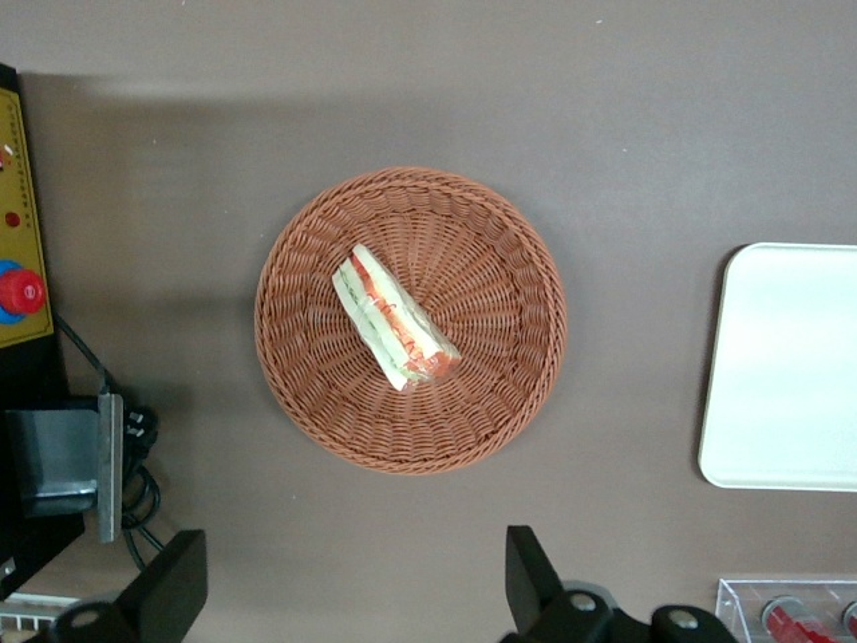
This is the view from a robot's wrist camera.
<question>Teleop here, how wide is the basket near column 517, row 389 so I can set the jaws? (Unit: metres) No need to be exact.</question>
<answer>It's about 0.29 metres across.</answer>
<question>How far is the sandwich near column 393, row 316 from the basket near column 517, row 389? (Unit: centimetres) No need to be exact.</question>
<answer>About 16 centimetres apart.</answer>
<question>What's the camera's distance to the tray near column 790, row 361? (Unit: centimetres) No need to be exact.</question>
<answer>Depth: 54 centimetres.</answer>
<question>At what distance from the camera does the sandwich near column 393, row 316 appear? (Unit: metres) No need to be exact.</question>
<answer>About 0.44 metres.</answer>
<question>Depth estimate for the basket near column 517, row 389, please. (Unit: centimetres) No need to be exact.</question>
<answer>About 52 centimetres.</answer>
